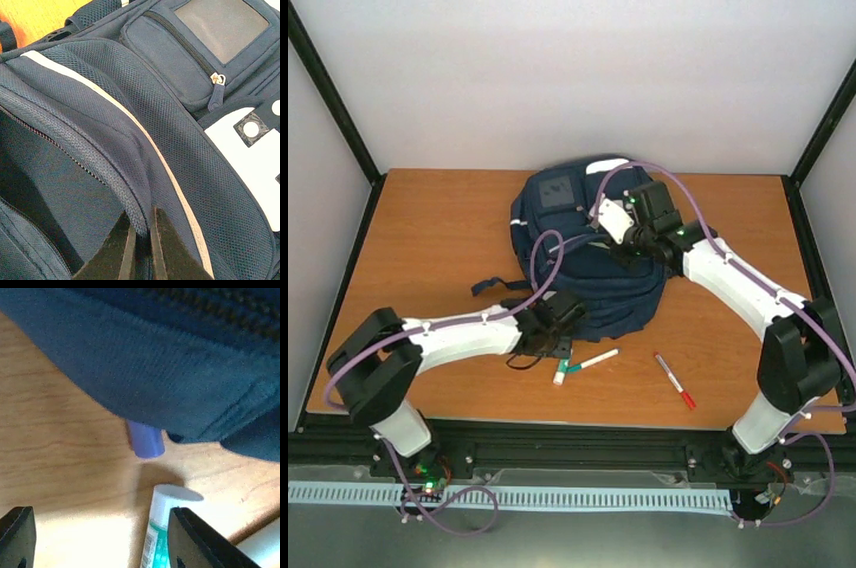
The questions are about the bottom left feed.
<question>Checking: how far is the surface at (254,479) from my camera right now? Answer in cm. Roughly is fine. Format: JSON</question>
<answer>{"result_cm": 14}</answer>
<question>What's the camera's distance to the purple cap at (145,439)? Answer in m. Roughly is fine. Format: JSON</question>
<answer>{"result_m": 0.12}</answer>
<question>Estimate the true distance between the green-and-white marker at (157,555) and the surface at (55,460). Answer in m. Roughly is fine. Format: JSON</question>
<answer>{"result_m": 0.05}</answer>
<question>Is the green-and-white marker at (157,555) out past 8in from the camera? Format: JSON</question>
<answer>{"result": false}</answer>
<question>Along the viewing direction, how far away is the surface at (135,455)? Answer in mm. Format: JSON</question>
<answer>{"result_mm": 128}</answer>
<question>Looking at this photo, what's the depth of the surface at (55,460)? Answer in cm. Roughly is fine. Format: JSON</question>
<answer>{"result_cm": 12}</answer>
